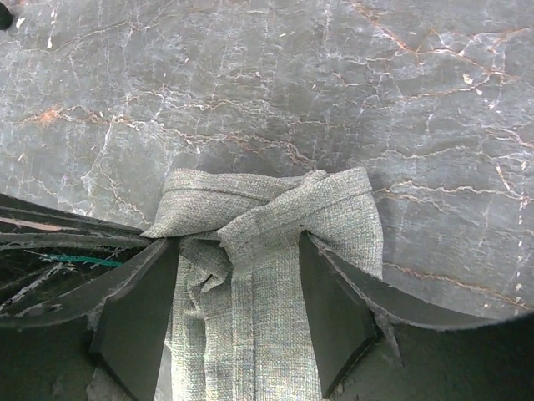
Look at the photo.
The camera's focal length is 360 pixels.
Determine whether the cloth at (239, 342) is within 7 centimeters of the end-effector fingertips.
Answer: yes
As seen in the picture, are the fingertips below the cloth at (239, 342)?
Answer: no
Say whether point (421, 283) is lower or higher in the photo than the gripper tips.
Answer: lower
